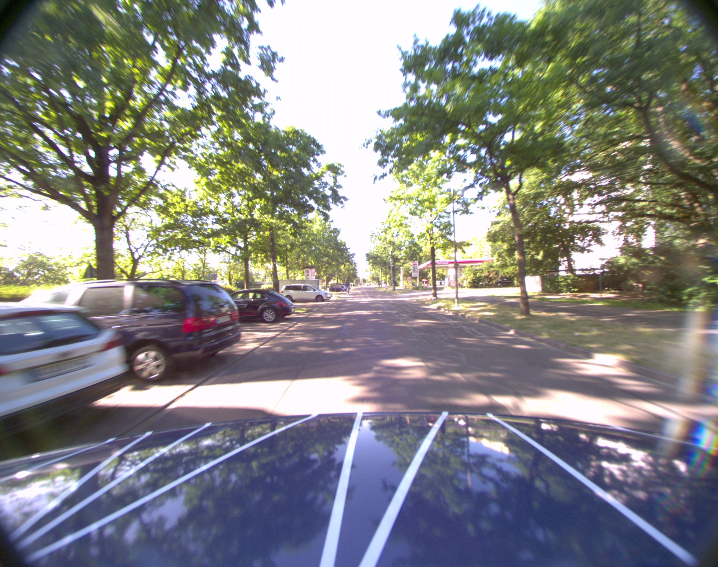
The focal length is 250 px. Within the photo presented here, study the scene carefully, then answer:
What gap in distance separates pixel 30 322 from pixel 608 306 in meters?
17.5

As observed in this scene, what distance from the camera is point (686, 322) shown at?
25.0ft

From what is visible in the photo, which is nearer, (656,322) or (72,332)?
(72,332)

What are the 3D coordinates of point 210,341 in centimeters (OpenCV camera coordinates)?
(-278, 102, 467)

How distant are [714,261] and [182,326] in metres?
18.1

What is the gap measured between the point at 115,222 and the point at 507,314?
1600 centimetres

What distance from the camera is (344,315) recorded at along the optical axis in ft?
44.3

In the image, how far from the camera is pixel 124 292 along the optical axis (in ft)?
14.4

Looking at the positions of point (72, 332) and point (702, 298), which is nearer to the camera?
point (72, 332)

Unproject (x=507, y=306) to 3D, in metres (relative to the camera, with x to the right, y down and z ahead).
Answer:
(8.14, 1.11, 13.97)

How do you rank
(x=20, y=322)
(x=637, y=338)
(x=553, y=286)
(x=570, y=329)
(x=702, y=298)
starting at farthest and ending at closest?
(x=553, y=286), (x=702, y=298), (x=570, y=329), (x=637, y=338), (x=20, y=322)

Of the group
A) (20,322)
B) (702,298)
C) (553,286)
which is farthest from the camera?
(553,286)

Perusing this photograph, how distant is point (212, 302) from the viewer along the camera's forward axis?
5.00 metres

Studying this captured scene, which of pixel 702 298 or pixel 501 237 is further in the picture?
pixel 501 237

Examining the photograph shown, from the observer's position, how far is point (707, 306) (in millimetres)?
9779

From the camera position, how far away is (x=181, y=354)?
4.21m

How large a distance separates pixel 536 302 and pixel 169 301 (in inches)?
683

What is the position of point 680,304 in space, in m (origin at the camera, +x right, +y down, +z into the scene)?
(13.95, 0.79, 10.98)

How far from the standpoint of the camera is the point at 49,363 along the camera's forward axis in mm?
2546

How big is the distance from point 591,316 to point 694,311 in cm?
470

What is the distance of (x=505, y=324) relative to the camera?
29.8 feet

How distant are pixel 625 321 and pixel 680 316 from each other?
7.25ft

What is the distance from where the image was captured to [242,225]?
1162 centimetres
